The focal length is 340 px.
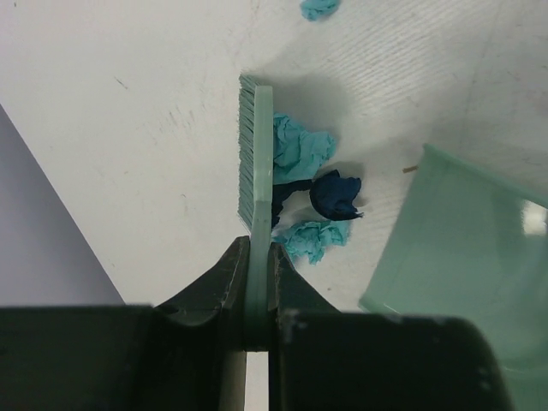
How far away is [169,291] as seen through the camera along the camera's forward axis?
15.32 inches

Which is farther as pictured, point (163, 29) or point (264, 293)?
point (163, 29)

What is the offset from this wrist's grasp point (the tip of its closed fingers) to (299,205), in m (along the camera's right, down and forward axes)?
(0.026, -0.020, 0.119)

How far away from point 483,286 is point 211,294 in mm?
218

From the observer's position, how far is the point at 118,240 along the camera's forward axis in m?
0.395

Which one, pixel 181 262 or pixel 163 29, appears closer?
pixel 163 29

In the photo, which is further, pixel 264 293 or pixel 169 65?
pixel 169 65

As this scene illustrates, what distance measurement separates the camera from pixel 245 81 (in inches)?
9.70

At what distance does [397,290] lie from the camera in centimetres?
25.9

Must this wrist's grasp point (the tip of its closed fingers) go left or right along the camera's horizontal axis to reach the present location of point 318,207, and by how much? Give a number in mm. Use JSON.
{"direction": "right", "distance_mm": 39}

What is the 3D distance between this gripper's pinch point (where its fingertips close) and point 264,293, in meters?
0.064

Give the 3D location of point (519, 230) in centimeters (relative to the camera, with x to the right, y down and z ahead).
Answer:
(15.2, 1.3, 20.5)

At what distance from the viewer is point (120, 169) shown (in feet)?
1.136

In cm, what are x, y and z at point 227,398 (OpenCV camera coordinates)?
(-1.0, 4.2, 7.4)

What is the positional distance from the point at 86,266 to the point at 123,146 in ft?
0.734

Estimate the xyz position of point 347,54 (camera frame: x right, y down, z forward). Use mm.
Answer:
(47, -98, 211)

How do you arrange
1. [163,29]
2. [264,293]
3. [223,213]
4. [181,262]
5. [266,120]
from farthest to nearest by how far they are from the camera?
1. [181,262]
2. [223,213]
3. [163,29]
4. [266,120]
5. [264,293]

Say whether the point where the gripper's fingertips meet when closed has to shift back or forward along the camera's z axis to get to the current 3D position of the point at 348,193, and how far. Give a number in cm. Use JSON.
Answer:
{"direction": "forward", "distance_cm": 8.7}

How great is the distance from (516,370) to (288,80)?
10.35 inches

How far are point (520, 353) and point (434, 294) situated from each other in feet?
0.226

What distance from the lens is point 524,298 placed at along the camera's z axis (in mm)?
219

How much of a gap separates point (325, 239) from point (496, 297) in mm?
122

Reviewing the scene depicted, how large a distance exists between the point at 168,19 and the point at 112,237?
25.5 centimetres

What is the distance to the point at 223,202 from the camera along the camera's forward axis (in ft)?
0.992

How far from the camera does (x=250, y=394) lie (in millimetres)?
97

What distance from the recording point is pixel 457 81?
0.191m

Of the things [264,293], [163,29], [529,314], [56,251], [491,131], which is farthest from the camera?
[56,251]
